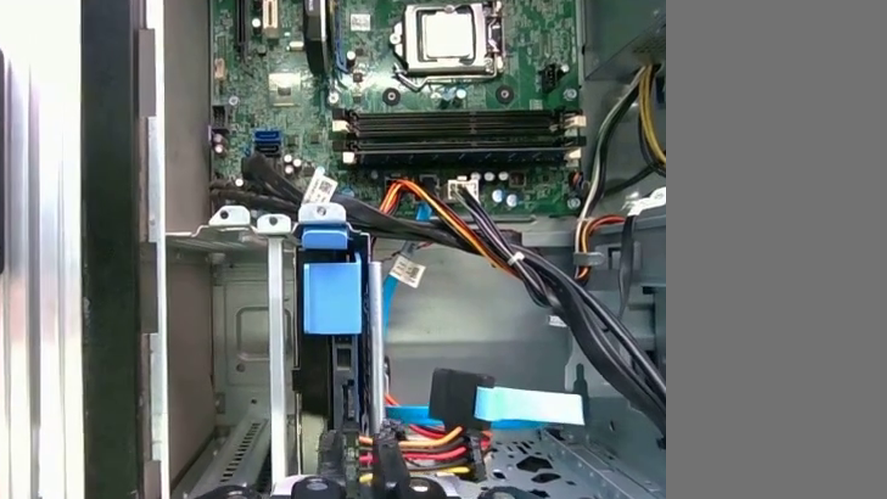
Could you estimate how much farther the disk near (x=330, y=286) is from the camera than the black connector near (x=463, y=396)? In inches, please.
2.1 inches.
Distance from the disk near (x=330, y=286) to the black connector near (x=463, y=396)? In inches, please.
2.7 inches.
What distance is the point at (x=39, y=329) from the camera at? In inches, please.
13.3 inches.
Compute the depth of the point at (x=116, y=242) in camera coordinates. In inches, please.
6.3 inches.
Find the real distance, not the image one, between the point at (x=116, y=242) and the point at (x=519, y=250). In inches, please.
8.2 inches.
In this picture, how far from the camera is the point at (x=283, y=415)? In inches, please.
7.0 inches.
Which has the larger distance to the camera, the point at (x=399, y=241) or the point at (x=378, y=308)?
The point at (x=399, y=241).
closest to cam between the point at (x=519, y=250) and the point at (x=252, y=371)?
The point at (x=519, y=250).
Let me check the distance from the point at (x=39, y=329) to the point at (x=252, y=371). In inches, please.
6.2 inches.
